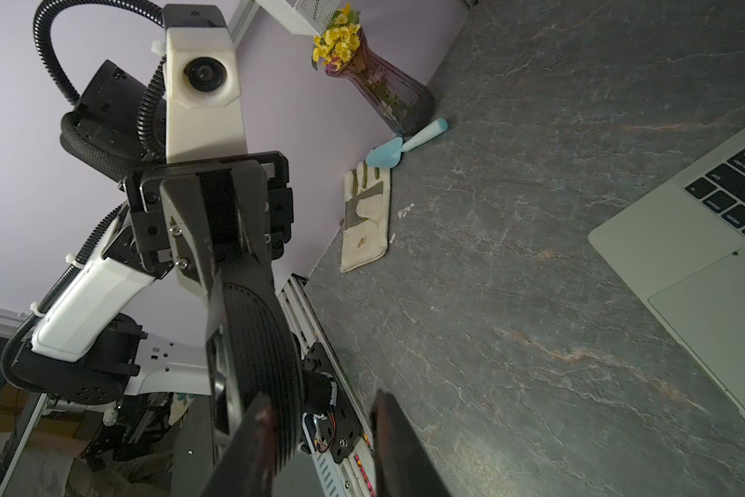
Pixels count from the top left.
The lateral correction needed for the silver-grey laptop located at column 716, row 247 is to the right.
